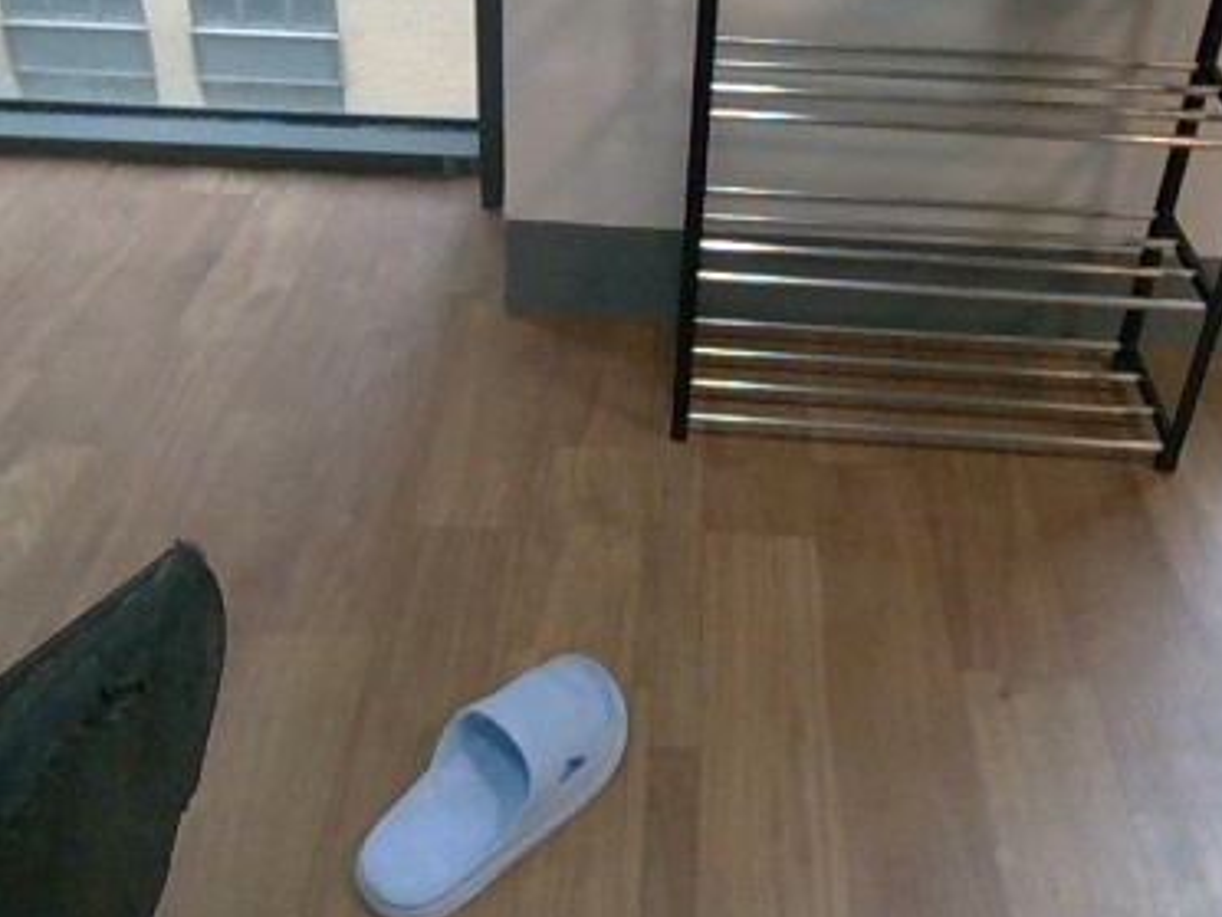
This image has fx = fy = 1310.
### Guess how far the slipper is from the lens. In mm, please.
The range from the camera to the slipper is 823 mm.

### Looking at this photo, what's the depth of the rack in mm?
The picture puts the rack at a depth of 1299 mm.

### Planning a pinch grasp on the slipper: how wide is it in mm?
Edge to edge, the slipper spans 92 mm.

### How big is the slipper along its longest side in mm?
Lengthwise, the slipper comes in at around 204 mm.

